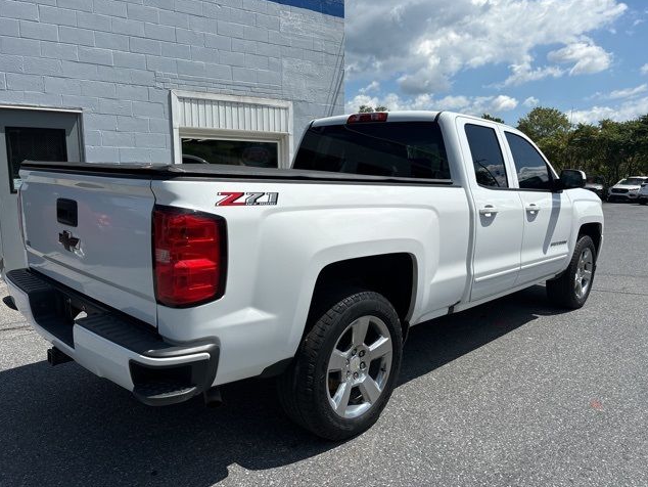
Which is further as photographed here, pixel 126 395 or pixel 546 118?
pixel 546 118

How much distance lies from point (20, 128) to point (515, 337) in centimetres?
653

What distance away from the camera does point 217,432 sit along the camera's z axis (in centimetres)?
307

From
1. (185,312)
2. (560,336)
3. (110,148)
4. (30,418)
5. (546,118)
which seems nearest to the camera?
(185,312)

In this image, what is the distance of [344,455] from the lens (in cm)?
283

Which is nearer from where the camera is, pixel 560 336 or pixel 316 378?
pixel 316 378

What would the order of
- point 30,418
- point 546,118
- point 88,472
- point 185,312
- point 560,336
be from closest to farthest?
point 185,312
point 88,472
point 30,418
point 560,336
point 546,118

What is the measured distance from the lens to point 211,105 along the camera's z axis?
792cm

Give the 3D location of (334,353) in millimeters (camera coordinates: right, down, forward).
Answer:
(59, 603, 2808)

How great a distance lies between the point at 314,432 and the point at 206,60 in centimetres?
652

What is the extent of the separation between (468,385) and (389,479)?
1.33 metres

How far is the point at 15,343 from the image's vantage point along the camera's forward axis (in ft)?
15.2

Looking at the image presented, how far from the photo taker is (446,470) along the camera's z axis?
2.71m

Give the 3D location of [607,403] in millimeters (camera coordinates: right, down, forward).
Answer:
(1918, 1082, 3457)

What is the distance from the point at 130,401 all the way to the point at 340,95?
280 inches

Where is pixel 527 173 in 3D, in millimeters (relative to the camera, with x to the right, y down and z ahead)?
(1881, -646, 4719)

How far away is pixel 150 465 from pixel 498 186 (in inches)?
126

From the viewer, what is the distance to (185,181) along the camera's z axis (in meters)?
2.16

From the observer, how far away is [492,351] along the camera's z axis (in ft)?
14.5

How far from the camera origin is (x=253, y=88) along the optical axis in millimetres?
8299

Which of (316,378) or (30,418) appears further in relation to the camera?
(30,418)

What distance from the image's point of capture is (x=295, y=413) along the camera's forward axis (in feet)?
9.00

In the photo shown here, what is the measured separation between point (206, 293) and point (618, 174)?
41455 mm
